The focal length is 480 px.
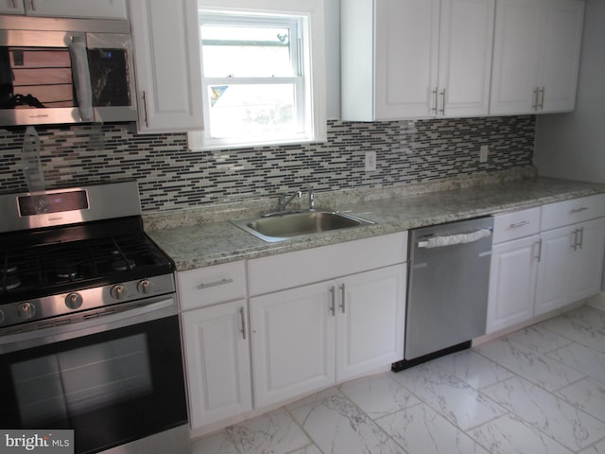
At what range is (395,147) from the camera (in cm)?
307

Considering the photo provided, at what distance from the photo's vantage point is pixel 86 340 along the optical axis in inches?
68.5

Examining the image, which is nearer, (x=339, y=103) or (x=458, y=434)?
(x=458, y=434)

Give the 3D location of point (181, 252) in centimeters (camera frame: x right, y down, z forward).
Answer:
(-51, 10, 202)

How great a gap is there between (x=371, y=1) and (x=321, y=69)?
1.42 feet

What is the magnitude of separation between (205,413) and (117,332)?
0.59m

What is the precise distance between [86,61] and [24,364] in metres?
1.12

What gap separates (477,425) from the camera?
224cm

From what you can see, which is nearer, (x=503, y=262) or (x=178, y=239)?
(x=178, y=239)

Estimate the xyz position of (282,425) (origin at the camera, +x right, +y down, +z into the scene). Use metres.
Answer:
(-0.10, 0.93, 2.29)

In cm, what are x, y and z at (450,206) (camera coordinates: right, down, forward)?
(84, -12, 277)

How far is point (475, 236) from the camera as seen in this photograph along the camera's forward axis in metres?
2.61

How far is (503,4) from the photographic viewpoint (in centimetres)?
288

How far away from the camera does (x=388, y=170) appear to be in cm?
308

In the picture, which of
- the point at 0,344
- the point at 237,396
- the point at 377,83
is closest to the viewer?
the point at 0,344

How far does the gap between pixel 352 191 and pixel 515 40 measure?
1.38 m

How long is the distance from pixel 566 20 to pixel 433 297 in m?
2.11

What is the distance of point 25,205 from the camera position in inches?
81.6

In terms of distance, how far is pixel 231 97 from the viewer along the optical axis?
259 cm

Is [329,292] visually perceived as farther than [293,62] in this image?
No

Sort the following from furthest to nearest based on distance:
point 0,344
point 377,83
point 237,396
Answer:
point 377,83
point 237,396
point 0,344

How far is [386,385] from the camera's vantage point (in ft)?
8.43

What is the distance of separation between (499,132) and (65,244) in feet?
9.68
